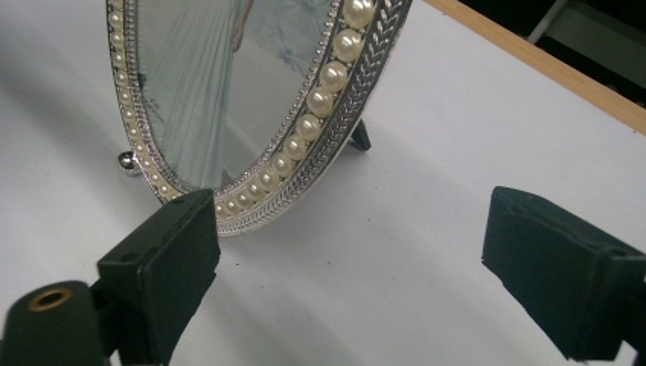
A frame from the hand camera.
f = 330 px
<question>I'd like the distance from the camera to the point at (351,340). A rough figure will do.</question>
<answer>about 14 cm</answer>
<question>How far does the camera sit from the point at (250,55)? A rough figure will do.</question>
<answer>about 11 cm</answer>
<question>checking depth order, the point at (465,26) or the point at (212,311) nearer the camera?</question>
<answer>the point at (212,311)</answer>
